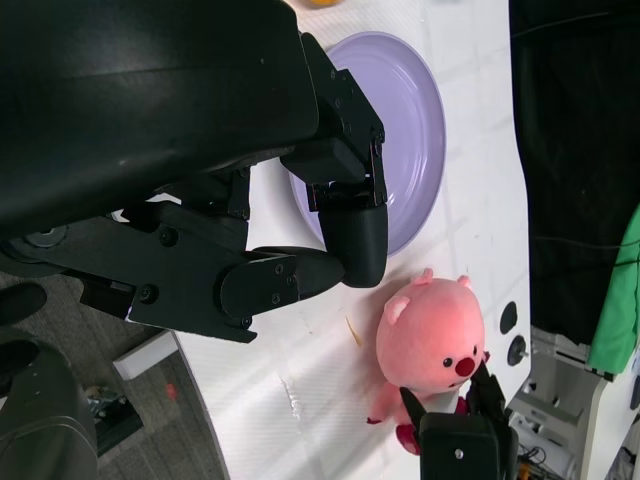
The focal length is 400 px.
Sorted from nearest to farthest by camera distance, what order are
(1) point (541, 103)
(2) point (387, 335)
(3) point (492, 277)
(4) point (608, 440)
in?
(2) point (387, 335)
(3) point (492, 277)
(1) point (541, 103)
(4) point (608, 440)

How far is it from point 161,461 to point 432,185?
1069 millimetres

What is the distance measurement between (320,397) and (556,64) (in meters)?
0.723

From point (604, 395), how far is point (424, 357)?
100.4 cm

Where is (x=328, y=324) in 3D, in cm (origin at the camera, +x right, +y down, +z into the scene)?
(0.3, 8.4, 39.6)

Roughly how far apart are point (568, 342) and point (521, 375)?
300 millimetres

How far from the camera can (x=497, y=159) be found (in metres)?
0.565

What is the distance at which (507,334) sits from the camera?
0.716m

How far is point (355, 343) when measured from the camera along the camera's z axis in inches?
16.95

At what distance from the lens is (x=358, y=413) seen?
46.1cm

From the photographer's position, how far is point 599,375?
39.79 inches

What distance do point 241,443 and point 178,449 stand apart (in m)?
0.903

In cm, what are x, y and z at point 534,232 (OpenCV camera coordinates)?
(50.2, -1.8, 94.6)

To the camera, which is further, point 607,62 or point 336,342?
point 607,62

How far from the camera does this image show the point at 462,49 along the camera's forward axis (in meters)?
0.455

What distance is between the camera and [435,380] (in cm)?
38.4

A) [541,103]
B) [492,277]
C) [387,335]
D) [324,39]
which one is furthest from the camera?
[541,103]

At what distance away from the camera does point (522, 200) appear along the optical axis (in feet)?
2.127

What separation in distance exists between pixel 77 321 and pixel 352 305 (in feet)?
2.423

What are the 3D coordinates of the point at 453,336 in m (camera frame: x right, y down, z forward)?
(0.122, 0.092, 0.376)

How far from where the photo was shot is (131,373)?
0.931m

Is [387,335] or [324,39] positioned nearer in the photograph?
[324,39]

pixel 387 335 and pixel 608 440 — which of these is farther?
pixel 608 440
